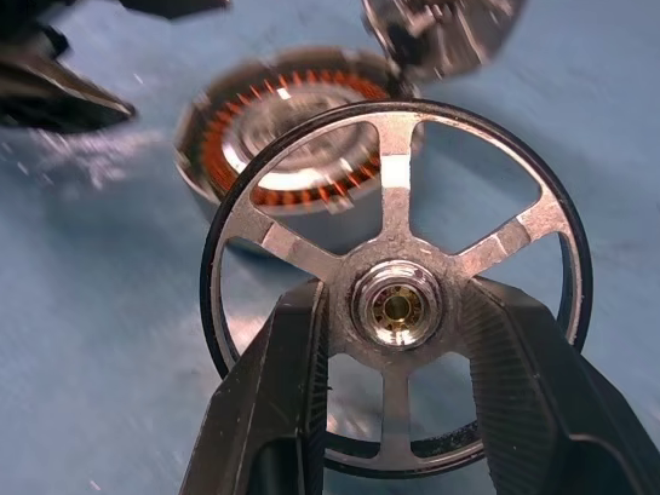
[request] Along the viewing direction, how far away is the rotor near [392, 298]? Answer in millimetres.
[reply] 96 mm
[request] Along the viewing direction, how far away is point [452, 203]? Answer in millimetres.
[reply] 191 mm
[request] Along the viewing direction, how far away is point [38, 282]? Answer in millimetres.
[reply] 198 mm
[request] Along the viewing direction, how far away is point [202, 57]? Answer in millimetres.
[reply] 274 mm
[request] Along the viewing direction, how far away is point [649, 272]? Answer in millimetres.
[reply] 166 mm
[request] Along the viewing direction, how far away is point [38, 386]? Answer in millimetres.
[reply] 172 mm
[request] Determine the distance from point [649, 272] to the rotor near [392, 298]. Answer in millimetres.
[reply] 123 mm
